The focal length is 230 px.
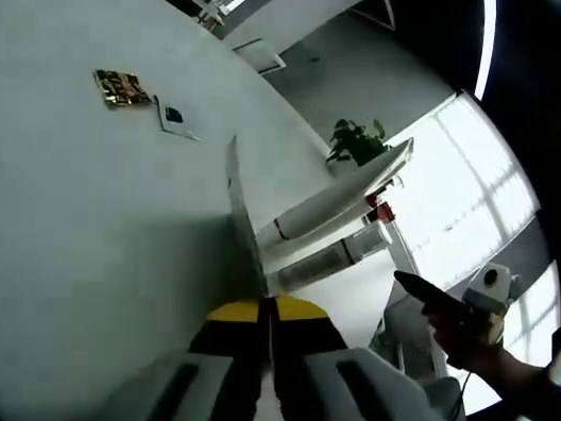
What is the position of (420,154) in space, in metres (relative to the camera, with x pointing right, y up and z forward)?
(1.616, 0.599, 2.148)

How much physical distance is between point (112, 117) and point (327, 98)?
3.084 meters

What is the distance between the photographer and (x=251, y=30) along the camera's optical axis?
2046 millimetres

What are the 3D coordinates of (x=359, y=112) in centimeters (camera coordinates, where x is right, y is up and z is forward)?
(102.9, 122.2, 252.5)

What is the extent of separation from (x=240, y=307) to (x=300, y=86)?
3446mm

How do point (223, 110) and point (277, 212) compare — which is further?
point (223, 110)

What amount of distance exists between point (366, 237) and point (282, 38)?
307.0 cm

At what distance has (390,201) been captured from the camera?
2288 millimetres

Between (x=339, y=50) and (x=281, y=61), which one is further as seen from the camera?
(x=339, y=50)

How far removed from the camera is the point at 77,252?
0.279 feet

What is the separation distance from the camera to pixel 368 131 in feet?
8.080

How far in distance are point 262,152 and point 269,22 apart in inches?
105.74

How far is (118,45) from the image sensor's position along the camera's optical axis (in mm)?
185

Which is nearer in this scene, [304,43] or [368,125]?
[368,125]

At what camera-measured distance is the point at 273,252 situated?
250mm

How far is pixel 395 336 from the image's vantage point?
4.554 ft

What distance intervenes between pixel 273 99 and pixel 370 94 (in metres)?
2.232

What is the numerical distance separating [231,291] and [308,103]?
3154 millimetres

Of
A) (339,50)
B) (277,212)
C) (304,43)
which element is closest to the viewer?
(277,212)

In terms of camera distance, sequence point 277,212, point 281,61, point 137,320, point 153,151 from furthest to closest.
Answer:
point 281,61, point 277,212, point 153,151, point 137,320

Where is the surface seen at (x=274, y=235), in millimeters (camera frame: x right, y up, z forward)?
(-6, -26, 230)

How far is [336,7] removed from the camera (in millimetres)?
1983

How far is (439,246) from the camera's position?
1.928m
